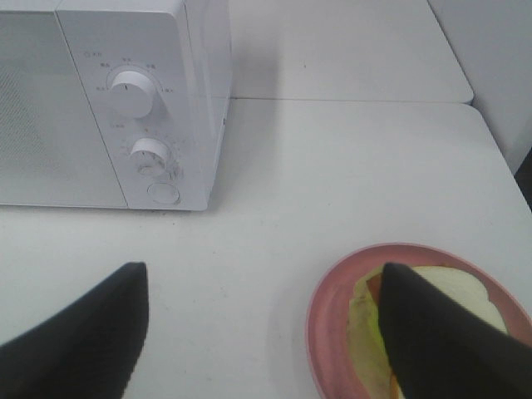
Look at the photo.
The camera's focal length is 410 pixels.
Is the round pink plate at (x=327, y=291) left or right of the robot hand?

Right.

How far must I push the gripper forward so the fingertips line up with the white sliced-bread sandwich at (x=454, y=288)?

Roughly 218 millimeters.

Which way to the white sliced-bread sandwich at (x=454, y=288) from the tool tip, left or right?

Right.

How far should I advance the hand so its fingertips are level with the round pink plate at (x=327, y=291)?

Roughly 250 millimeters.

